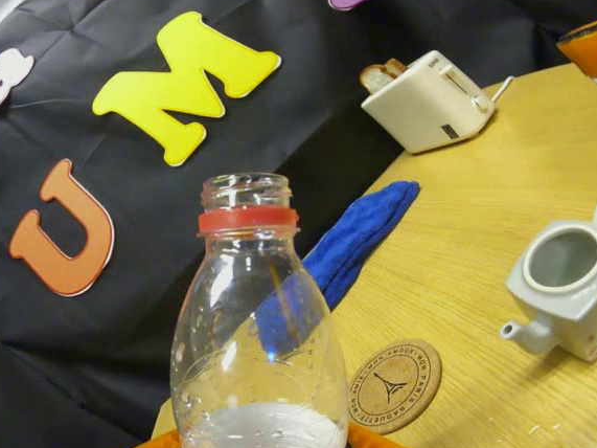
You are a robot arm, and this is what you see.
Looking through the camera, the point at (215, 54) is about 64.2 cm away.
The camera is separated from the point at (173, 166) by 63.7 cm.
The distance between the lens and the point at (276, 141) is 66.5 cm.
By my estimate, the point at (498, 122) is 47.3 cm from the camera.
